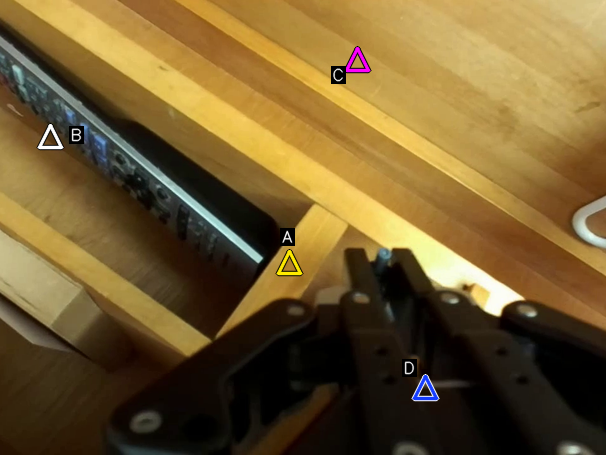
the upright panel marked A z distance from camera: 18.8 cm.
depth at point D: 9.5 cm.
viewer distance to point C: 34.5 cm.
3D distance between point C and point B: 23.0 cm.
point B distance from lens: 32.9 cm.
